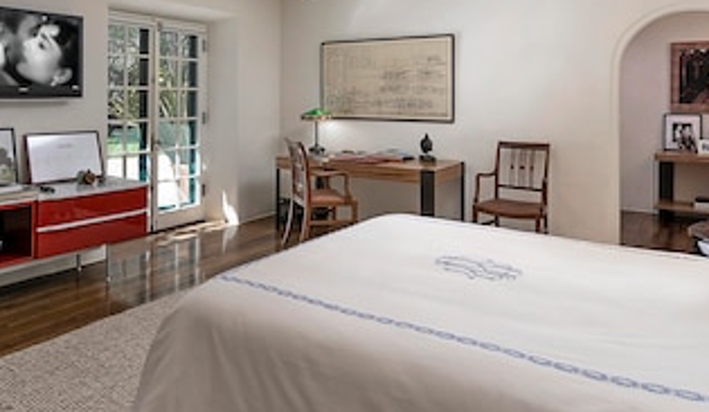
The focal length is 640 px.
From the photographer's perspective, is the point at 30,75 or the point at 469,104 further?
the point at 469,104

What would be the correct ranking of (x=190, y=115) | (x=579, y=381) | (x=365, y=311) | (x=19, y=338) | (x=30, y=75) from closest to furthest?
(x=579, y=381) < (x=365, y=311) < (x=19, y=338) < (x=30, y=75) < (x=190, y=115)

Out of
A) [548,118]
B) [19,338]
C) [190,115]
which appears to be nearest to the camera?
[19,338]

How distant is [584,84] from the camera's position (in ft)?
17.4

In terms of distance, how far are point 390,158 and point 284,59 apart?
6.11ft

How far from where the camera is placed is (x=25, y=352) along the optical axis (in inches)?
127

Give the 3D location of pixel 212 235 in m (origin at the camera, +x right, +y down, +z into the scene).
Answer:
(-1.36, 0.28, 6.01)

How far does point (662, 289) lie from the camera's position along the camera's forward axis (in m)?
2.32

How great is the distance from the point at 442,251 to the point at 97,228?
273cm

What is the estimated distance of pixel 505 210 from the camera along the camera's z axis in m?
5.23

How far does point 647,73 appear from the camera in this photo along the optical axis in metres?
7.45

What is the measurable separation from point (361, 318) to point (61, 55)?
3.62 metres

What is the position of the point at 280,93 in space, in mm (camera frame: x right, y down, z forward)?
(-827, -1233, 6987)

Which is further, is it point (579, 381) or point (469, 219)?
point (469, 219)

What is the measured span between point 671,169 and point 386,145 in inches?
133

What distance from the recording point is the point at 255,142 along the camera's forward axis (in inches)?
264

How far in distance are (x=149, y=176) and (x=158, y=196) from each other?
0.86ft

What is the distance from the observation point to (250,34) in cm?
651

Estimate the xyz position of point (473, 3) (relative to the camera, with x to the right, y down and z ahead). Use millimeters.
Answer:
(1042, -1791, 5741)

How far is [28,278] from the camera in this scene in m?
4.44

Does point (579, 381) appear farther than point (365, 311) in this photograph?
No

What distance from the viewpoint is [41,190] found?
13.8ft

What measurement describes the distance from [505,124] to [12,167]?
13.0 ft
